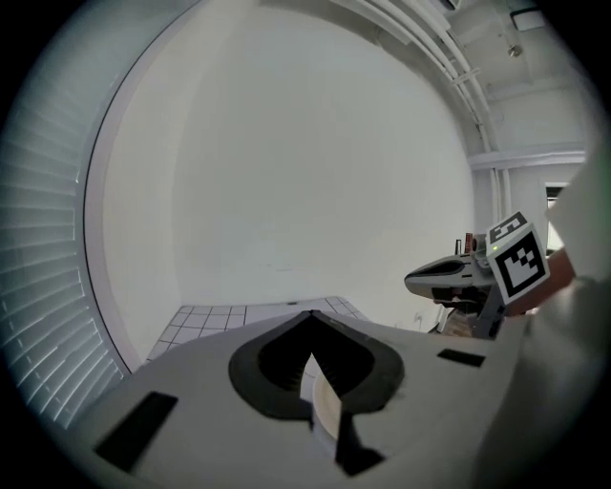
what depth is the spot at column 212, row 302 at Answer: 42.0 centimetres.
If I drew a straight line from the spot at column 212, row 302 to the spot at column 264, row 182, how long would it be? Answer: 43.9 centimetres.
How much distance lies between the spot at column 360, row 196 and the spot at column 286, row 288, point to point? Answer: 46.4 centimetres.
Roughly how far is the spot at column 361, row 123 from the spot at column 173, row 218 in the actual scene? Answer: 83.0 centimetres.
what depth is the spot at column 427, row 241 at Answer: 74.9 centimetres.
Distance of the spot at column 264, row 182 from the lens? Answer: 43.6 centimetres.
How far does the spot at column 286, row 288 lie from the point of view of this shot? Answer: 50.0 centimetres.
